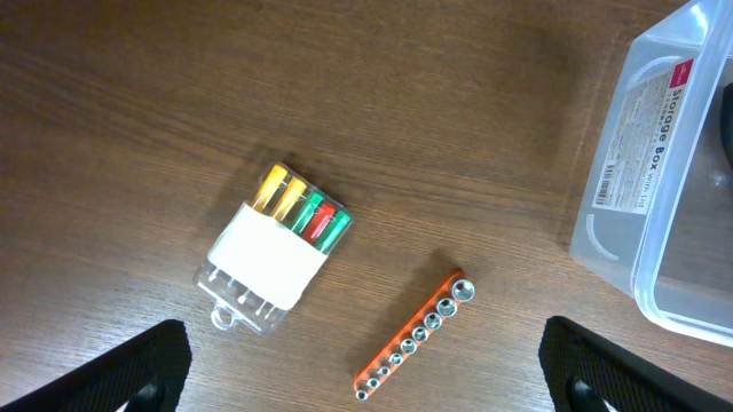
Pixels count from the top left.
<question>How far forward of the tool tip is the small white sticker at 653,102, along the tool axis?</question>
<answer>13.4 cm from the fingertips.</answer>
<question>What is the full left/right, up/down, forward/back move of the jaws toward the orange socket rail at 380,362?</question>
<answer>1.0 cm right, 15.1 cm down and 12.4 cm forward.</answer>
<question>I'm aiming for the container at 653,234: left or right from here?</question>
<answer>For the container at 653,234, it's right.</answer>
<question>Question for the scene: gripper goes 18 cm ahead in its facing direction — is the container at 653,234 still beyond it? True or false?</question>
<answer>false</answer>
